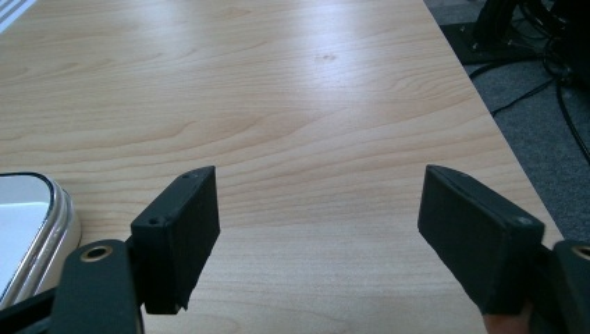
Distance of point 573,82 from the lens in centimeters? 104.1 cm
Camera-to-tray at 27,223 range in centimeters? 17.1 cm
i need the depth for point 401,208
I need it in centimeters. 15.8 cm
In this picture, how far from the camera is point 413,138 in centimeters? 18.5 cm
Straight-line distance, point 413,138 to the tray at 27,223 in centimeters? 23.2 cm
So how far is point 546,134 from point 573,82 in centimeters? 28.2 cm
